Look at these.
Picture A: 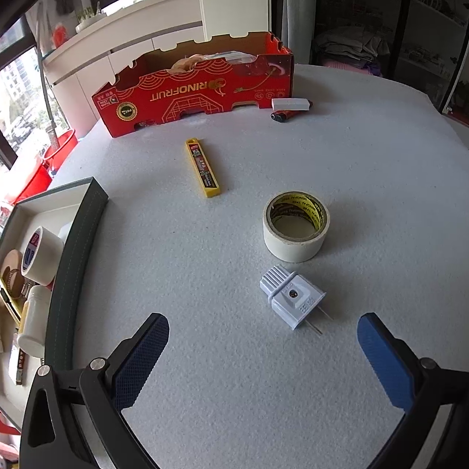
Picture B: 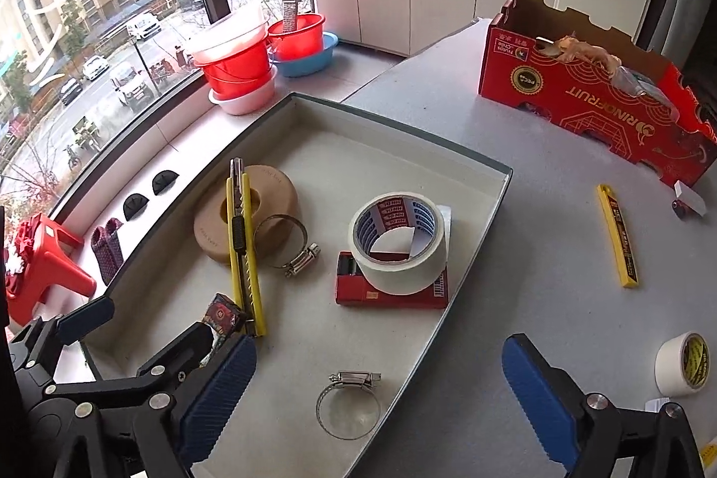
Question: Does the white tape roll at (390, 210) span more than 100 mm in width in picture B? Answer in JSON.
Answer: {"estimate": false}

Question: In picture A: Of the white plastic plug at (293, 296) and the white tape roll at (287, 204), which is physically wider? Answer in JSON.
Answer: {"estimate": "white tape roll"}

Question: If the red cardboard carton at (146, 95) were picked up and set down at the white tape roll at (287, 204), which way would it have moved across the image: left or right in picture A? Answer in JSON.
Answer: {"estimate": "right"}

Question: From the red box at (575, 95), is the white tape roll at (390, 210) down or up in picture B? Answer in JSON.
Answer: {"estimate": "down"}

